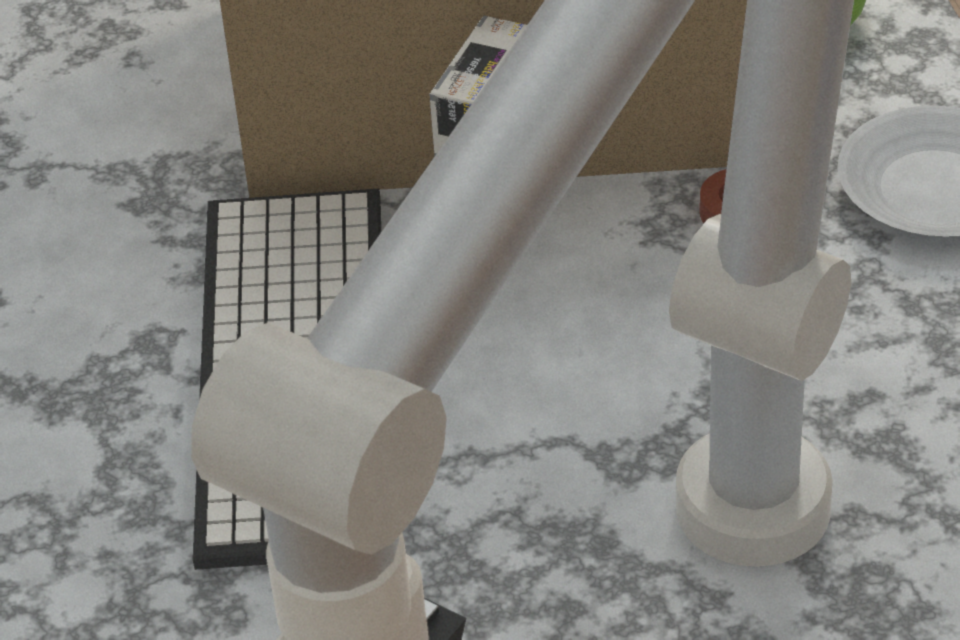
Please compare pixel [562, 167] and pixel [486, 41] and say which is nearer to the camera. Pixel [562, 167]
I need the actual distance from pixel [717, 134] to pixel [486, 41], not the on-screen one. 0.22 meters
How far is pixel [650, 144] away from pixel [755, 169]? 0.45 meters
Tell me how far into the scene pixel [650, 144] sits, measured from the camera. 1.91 meters
camera-to-pixel [117, 397] minus camera-to-pixel [755, 169]? 0.32 meters
From the camera, how far is pixel [544, 415]? 1.75 meters
